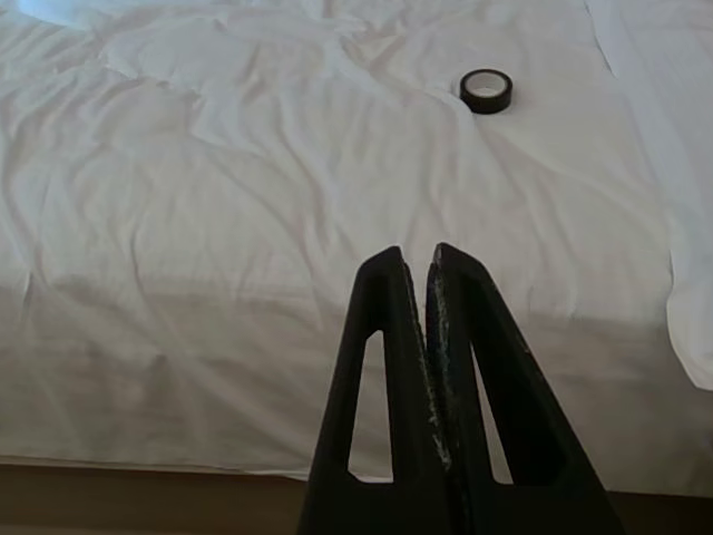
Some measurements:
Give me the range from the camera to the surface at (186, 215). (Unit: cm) 63.3 cm.
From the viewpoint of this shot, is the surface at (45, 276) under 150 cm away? Yes.
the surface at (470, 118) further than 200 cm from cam No.
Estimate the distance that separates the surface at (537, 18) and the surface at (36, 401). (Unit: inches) 29.0 in.
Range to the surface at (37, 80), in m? 0.801 m.
